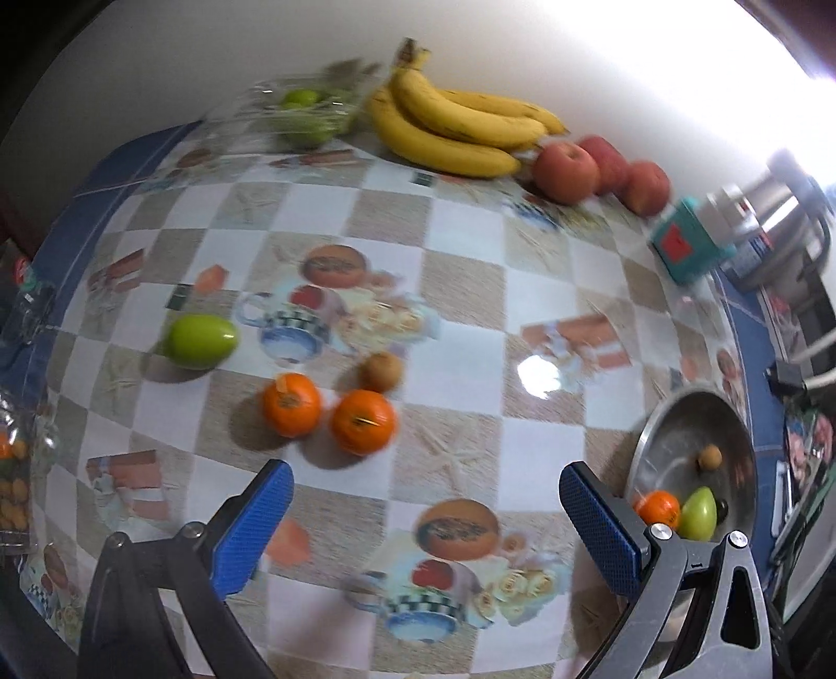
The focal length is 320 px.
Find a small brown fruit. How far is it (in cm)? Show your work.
Position in the image: (381, 371)
Edges: (359, 372), (402, 372)
Apparent span = 402 - 359 = 43 px
Physical span ~ 2.6 cm
Distance = focal length * physical span / apparent span = 320 * 2.6 / 43 = 19.3 cm
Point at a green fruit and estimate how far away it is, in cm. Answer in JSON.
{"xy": [198, 340], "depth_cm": 16.3}
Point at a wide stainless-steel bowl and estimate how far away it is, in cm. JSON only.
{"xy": [698, 416], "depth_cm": 21.8}
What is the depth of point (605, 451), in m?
0.207
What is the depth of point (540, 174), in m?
0.271
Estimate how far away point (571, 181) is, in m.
0.258
